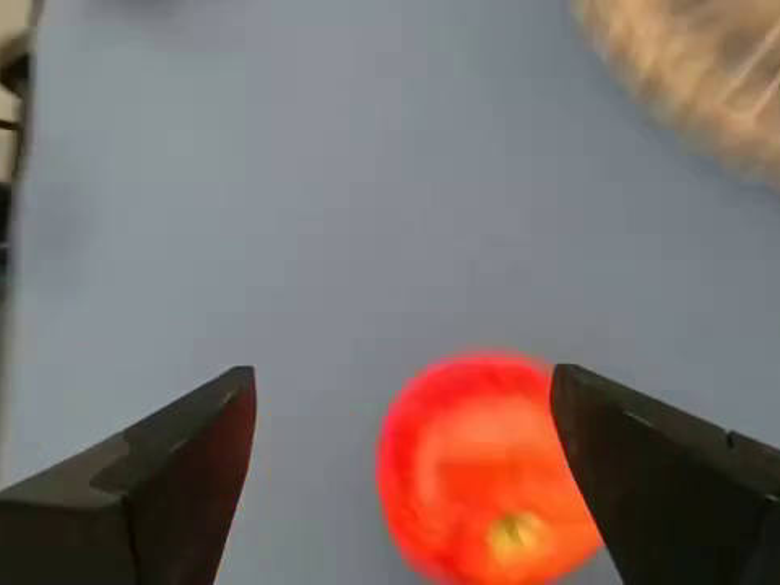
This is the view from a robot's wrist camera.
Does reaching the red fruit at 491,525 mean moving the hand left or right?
Right

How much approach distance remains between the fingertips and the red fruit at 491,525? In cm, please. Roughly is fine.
5 centimeters

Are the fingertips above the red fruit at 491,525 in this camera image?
Yes

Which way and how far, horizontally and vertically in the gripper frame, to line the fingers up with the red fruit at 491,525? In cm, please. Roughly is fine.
4 centimeters to the right and 8 centimeters down

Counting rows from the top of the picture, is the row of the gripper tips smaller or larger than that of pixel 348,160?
Larger

